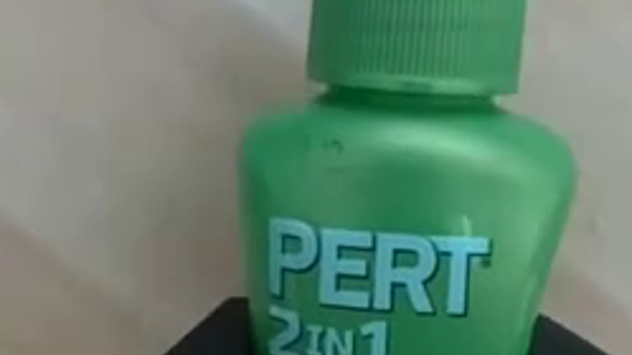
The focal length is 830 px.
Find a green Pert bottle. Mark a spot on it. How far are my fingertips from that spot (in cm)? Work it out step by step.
Where the fingertips would meet: at (381, 343), depth: about 10.9 cm
Green Pert bottle: at (409, 183), depth: about 8.0 cm
Ahead = object depth - fingertip depth = 8.0 - 10.9 = -2.9 cm
Right of the fingertips: about 0.0 cm
Down from the fingertips: about -2.0 cm
Distance = sqrt(ahead^2 + right^2 + down^2) = sqrt((-2.9)^2 + 0.0^2 + (-2.0)^2) = 3.5 cm
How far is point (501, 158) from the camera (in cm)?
8.0
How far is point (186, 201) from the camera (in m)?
0.120
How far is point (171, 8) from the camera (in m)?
0.116
